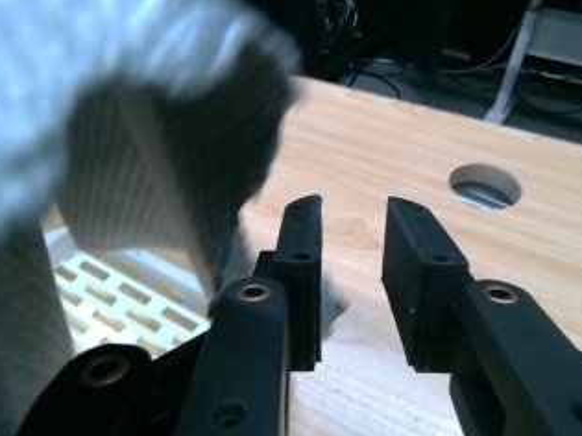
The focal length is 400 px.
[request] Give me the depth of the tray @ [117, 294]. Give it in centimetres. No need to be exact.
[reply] 22 cm
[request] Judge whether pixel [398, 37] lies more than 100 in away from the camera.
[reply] no
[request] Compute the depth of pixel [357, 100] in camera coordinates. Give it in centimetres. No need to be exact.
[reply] 37 cm
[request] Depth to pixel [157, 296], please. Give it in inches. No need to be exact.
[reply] 8 in
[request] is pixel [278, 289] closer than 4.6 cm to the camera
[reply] no
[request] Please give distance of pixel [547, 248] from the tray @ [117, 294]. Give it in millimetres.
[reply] 250 mm
